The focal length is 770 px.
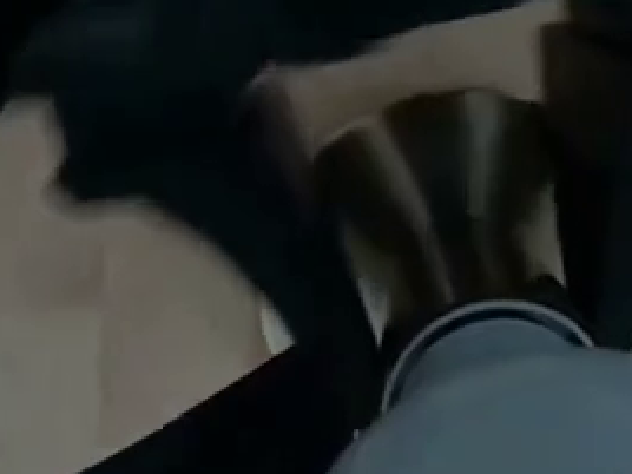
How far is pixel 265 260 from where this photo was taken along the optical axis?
0.12 m

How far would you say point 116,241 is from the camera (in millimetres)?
226

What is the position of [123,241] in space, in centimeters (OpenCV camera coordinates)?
(-5.1, 0.1, 22.6)

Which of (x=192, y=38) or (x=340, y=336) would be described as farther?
(x=340, y=336)

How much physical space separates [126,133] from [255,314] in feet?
0.39

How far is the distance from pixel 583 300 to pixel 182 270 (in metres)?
0.12

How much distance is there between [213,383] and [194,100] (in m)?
0.13

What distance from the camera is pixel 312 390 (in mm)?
88

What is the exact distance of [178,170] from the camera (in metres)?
0.11

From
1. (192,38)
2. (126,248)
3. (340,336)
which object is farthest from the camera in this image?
(126,248)

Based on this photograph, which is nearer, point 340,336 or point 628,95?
point 628,95

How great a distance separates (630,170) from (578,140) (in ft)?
0.07

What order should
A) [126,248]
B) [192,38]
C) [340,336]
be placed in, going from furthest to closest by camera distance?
[126,248] > [340,336] > [192,38]

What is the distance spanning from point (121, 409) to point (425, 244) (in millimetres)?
110

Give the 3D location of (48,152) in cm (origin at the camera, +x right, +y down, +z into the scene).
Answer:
(-7.2, -2.4, 22.9)

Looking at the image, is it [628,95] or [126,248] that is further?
[126,248]

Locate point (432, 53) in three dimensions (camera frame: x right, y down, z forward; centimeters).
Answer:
(3.3, -5.2, 21.5)

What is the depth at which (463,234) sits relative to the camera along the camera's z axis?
0.517 feet

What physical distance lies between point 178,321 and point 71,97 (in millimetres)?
126

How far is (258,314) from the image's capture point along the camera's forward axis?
22.1 cm

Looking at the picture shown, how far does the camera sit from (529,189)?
0.526 feet

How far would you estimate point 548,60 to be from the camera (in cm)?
15.5

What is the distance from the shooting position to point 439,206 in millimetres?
161
